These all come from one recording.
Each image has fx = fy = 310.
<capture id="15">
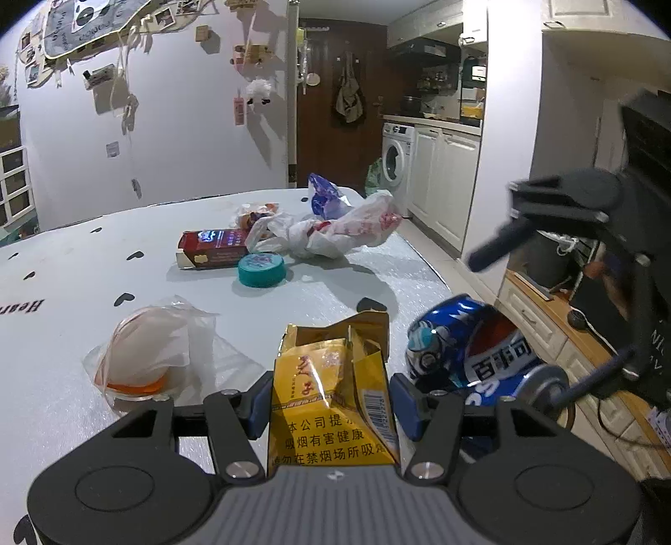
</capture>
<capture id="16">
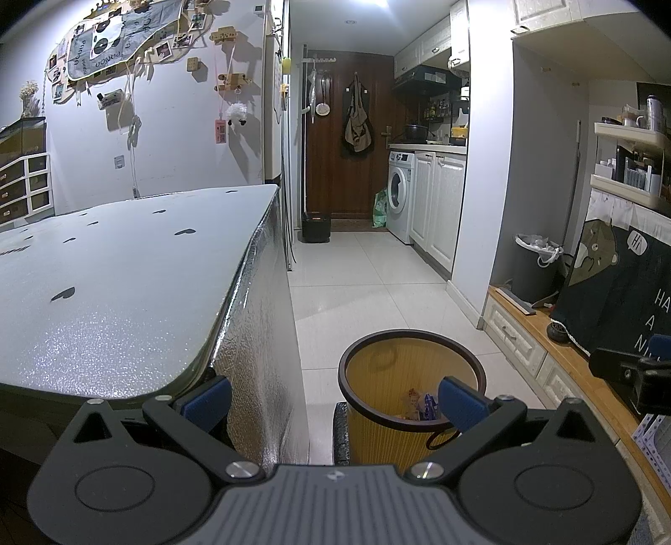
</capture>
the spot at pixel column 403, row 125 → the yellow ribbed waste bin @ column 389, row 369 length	126.3 in
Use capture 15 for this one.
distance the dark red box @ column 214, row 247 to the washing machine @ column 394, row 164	105.8 in
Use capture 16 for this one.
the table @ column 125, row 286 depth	8.2 in
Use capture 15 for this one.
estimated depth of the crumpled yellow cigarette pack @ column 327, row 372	5.0 in
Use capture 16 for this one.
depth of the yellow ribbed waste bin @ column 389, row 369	24.7 in
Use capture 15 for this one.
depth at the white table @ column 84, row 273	13.2 in
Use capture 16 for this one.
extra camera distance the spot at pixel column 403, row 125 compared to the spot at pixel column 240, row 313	108.2 in
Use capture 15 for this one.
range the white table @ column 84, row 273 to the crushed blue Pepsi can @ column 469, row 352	18.5 in
